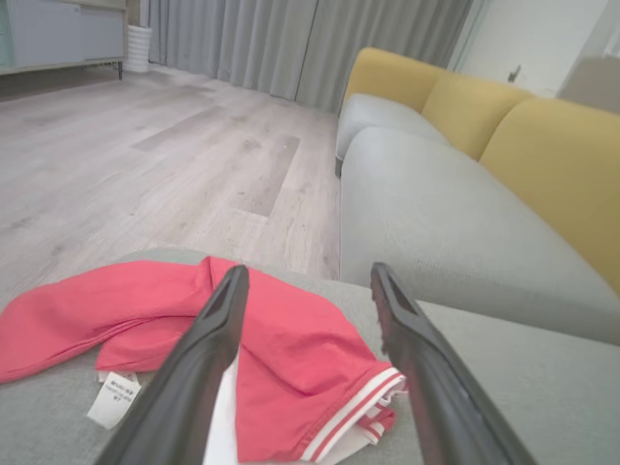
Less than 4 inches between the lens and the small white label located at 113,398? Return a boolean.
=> False
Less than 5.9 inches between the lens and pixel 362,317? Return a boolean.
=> False
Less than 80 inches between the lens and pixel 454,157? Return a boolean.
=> True
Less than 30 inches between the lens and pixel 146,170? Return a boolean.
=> False
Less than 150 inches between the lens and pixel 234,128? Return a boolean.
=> True
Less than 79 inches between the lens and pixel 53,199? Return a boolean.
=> True
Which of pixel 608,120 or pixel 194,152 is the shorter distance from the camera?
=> pixel 608,120
